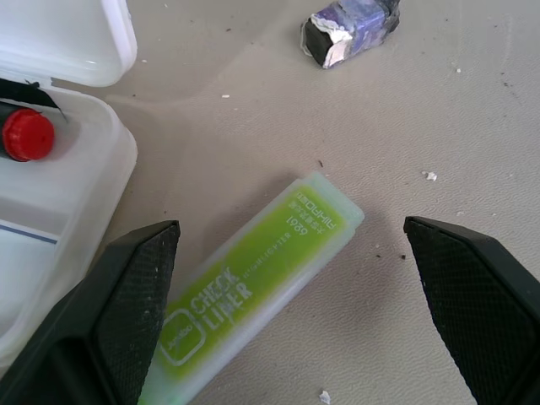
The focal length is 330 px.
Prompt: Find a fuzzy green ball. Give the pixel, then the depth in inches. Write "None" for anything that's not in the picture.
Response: None

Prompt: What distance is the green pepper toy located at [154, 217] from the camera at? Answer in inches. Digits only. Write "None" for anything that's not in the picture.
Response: None

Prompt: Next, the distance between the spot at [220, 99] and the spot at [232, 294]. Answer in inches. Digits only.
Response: 3.0

